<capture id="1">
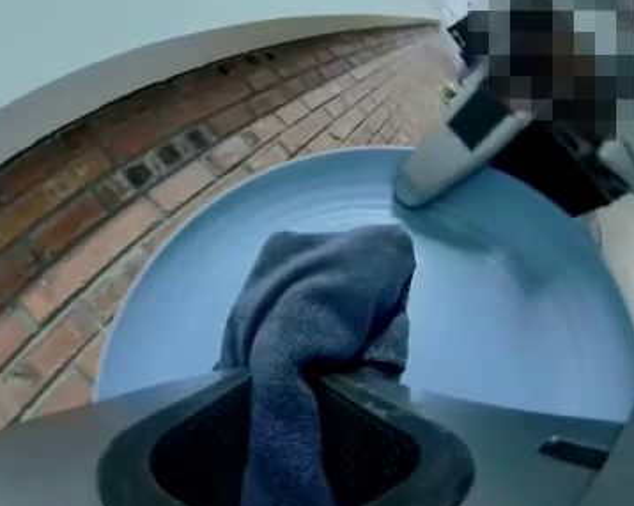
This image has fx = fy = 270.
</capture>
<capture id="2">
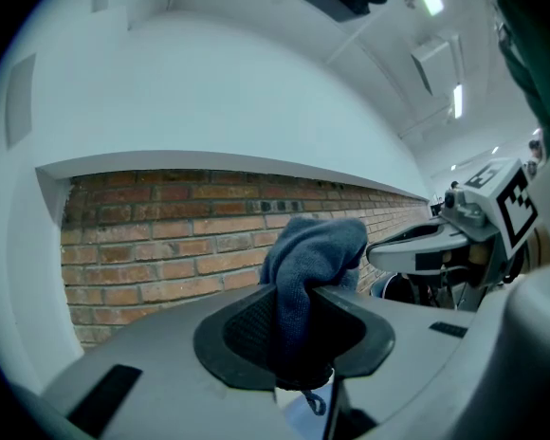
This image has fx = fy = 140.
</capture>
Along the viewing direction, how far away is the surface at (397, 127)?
The surface at (397, 127) sits about 189.7 centimeters away.
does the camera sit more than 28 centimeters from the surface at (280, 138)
Yes.
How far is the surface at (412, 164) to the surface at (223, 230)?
Straight line: 324.6 centimeters.
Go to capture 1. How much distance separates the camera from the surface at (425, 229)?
I'd say 16.2 centimeters.
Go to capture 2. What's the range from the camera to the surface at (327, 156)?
The camera is 53.5 centimeters from the surface at (327, 156).
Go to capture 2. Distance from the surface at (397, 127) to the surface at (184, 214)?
They're about 352.0 centimeters apart.
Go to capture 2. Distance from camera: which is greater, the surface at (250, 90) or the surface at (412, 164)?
The surface at (412, 164).
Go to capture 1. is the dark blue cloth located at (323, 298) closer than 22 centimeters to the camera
Yes.
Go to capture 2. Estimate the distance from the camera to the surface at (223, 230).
The depth is 45.2 centimeters.
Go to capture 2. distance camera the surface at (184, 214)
Looks like 41.0 centimeters.
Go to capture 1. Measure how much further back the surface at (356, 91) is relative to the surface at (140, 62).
That's about 57.7 centimeters.
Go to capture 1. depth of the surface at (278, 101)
Close to 59.3 centimeters.
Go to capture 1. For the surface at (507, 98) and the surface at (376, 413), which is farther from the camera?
The surface at (507, 98).
